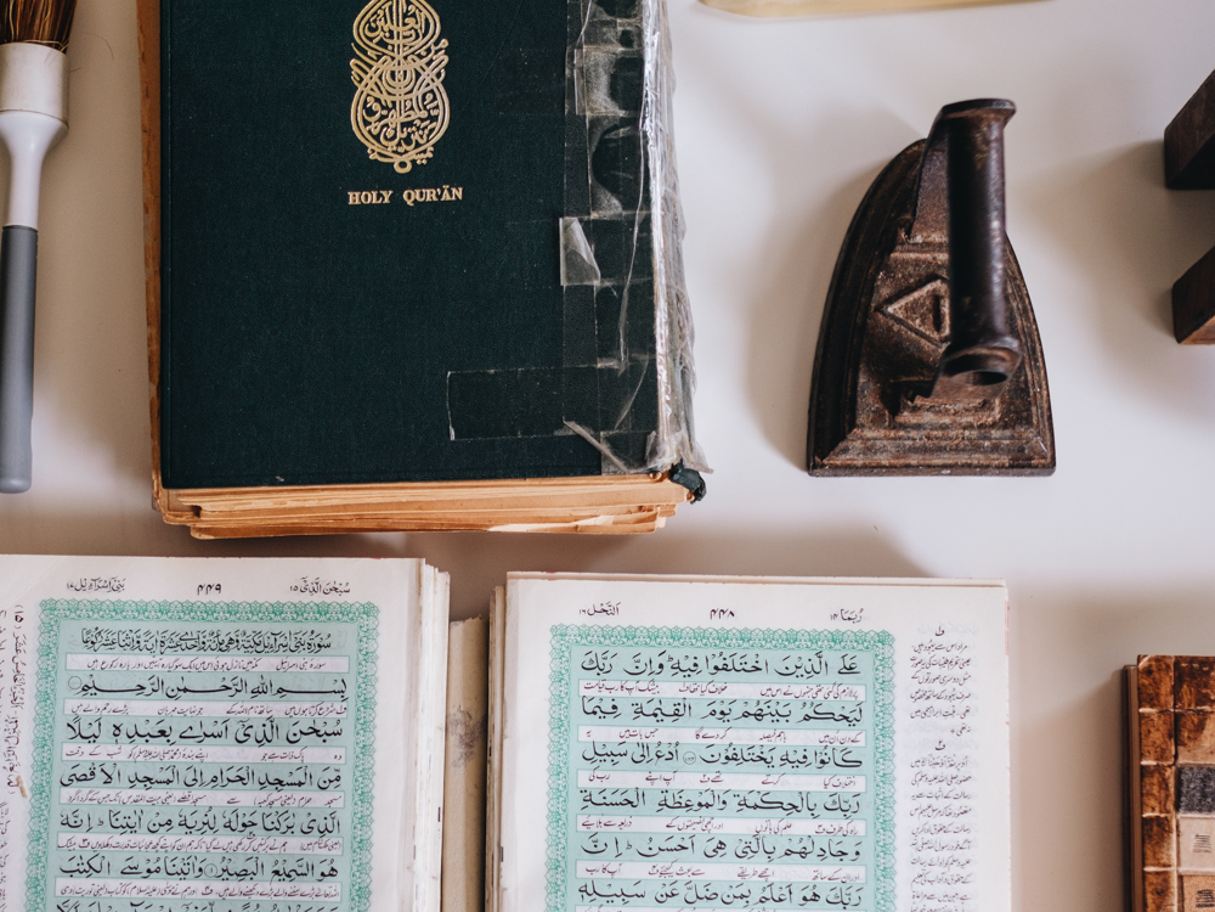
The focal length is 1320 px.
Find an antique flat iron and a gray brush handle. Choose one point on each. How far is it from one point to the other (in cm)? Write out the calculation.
Antique flat iron: pixel (932, 320), depth ~ 52.1 cm
Gray brush handle: pixel (12, 365), depth ~ 54.1 cm
Offset in the image plane ~ 37.2 cm
Depth offset = 54.1 - 52.1 = 2.0 cm
Distance = sqrt(offset in the image plane**2 + depth offset**2) = sqrt(37.2**2 + 2.0**2) = 37.3 cm
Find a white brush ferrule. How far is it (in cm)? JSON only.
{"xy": [26, 118], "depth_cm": 54.8}
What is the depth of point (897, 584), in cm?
51.7
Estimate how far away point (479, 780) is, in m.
0.535
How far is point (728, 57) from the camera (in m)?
0.556
